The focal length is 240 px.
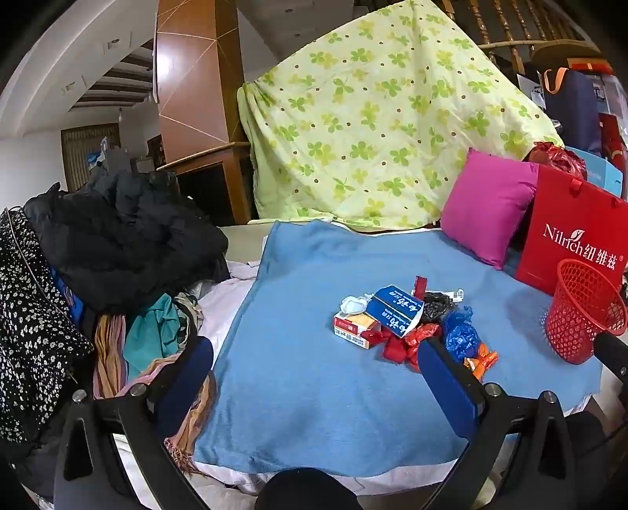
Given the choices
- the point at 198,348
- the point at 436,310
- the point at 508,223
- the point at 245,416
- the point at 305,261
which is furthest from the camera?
the point at 305,261

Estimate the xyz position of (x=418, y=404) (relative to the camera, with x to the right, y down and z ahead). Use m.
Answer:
(0.162, 0.207, 0.298)

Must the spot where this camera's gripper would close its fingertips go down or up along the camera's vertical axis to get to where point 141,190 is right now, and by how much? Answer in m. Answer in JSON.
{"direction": "up", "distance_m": 0.262}

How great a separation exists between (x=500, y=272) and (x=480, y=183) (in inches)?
11.62

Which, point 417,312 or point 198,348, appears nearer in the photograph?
point 198,348

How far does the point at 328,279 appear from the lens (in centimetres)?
67.1

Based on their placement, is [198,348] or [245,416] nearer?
[198,348]

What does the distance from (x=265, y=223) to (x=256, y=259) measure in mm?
209

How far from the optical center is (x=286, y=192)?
1175 mm

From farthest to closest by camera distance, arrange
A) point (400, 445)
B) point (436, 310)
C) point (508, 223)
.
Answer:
point (508, 223) → point (436, 310) → point (400, 445)

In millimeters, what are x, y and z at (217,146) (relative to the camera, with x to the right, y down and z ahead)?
(-434, -554, 932)

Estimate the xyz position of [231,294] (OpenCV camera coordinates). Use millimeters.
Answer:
(-238, 76, 679)

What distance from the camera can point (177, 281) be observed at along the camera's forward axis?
0.590 m

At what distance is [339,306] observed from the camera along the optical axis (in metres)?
0.555

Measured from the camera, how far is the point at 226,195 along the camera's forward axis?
1.054 m

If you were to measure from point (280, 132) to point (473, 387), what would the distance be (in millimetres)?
1209

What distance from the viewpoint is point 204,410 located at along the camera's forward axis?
333mm

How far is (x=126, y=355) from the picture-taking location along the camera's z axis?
343 mm

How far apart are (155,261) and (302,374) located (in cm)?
47.5

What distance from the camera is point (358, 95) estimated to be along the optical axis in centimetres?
93.4

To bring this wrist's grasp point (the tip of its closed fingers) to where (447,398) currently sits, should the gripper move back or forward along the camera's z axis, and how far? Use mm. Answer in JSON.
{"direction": "back", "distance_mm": 58}

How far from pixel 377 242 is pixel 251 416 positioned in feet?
2.316

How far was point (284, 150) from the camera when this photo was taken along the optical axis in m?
1.012

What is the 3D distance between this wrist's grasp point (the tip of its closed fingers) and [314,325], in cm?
38.9

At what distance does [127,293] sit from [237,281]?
0.372 metres

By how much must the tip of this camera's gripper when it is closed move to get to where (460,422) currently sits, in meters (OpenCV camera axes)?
(0.052, 0.019, -0.071)

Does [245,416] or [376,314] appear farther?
[376,314]
